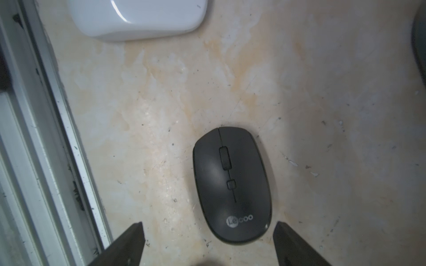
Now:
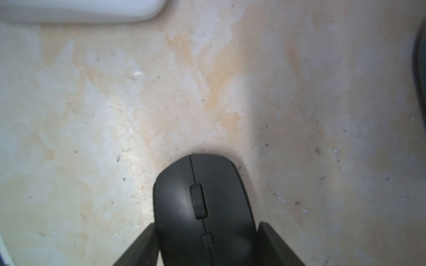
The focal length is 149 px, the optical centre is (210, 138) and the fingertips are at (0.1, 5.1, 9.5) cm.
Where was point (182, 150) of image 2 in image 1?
[213, 123]
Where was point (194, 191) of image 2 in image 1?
[222, 151]
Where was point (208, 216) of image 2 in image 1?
[232, 168]
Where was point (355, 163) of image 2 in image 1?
[360, 133]
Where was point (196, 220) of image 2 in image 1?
[223, 170]
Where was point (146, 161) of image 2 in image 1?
[188, 131]
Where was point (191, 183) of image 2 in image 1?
[219, 146]
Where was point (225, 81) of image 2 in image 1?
[245, 70]
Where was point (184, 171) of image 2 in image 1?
[214, 138]
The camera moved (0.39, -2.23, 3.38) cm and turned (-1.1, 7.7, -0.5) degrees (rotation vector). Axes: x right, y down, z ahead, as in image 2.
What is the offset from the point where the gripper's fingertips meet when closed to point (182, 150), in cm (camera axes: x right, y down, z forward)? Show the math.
Same point in image 1: (213, 123)
Lens distortion: small
Without the rotation = (213, 123) rotated by (1.1, -7.7, 0.5) degrees = (193, 120)
Disparity in y = 120 - 150 = -30 px
Pixels from centre = 120 - 138 = -18 px
Depth = (focal length · move down - pixels from centre · move ahead) / disparity = (149 · (-2.23) - (-18) · 3.38) / (-30) = (-332.27 - (-60.84)) / (-30) = -271.43 / (-30) = 9.0 cm
Right of the camera = (x - centre x) · depth / focal length = (182 - 210) · 9.0 / 149 = -1.7 cm
Down from the camera = (y - centre y) · depth / focal length = (150 - 138) · 9.0 / 149 = 0.7 cm
Offset = (right, down, depth) - fingertips = (-1.7, 0.7, 9.0) - (0.1, 5.1, 9.5) = (-1.8, -4.4, -0.5) cm
Would closing now pinch that exact spot? no
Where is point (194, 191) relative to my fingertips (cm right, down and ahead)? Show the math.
Same point in image 1: (222, 151)
Lens distortion: small
Without the rotation = (222, 151) rotated by (1.1, -7.7, 0.5) degrees = (202, 148)
Disparity in y = 148 - 191 = -43 px
Pixels from centre = 148 - 138 = 10 px
Depth = (focal length · move down - pixels from centre · move ahead) / disparity = (149 · (-2.23) - 10 · 3.38) / (-43) = (-332.27 - 33.8) / (-43) = -366.07 / (-43) = 8.5 cm
Right of the camera ≈ -0.9 cm
Down from the camera ≈ 2.8 cm
Offset = (right, down, depth) - fingertips = (-0.9, 2.8, 8.5) - (0.1, 5.1, 9.5) = (-1.0, -2.3, -1.0) cm
Would closing now pinch that exact spot? no
